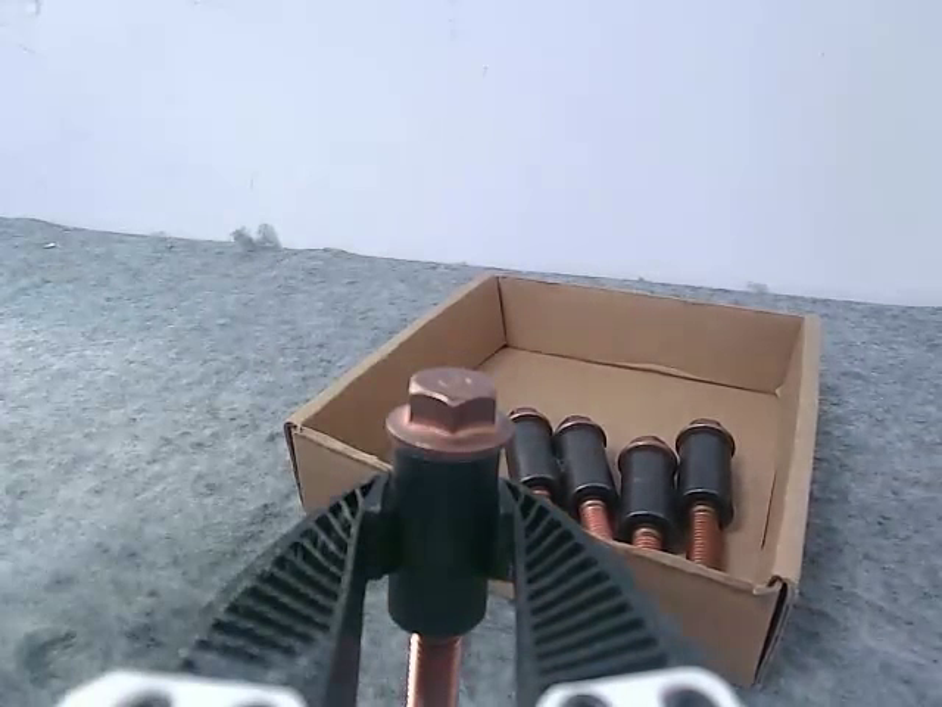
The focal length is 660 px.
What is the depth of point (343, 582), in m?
0.09
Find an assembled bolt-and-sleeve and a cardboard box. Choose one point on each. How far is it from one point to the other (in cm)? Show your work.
Assembled bolt-and-sleeve: pixel (445, 441), depth ≈ 10.5 cm
Cardboard box: pixel (655, 336), depth ≈ 30.8 cm
Gap in the image plane ≈ 8.8 cm
Depth gap = 30.8 - 10.5 = 20.3 cm
Distance = √(gap in the image plane² + depth gap²) = √(8.8² + 20.3²) = 22.1 cm
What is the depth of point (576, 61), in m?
0.38
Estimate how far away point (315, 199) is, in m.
0.49
